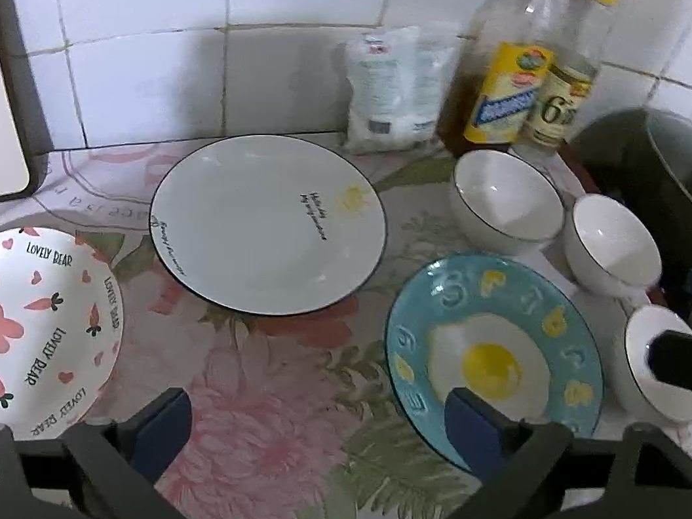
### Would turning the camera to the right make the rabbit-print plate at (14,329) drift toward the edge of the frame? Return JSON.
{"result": "yes"}

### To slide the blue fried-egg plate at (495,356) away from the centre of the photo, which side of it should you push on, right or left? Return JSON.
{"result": "left"}

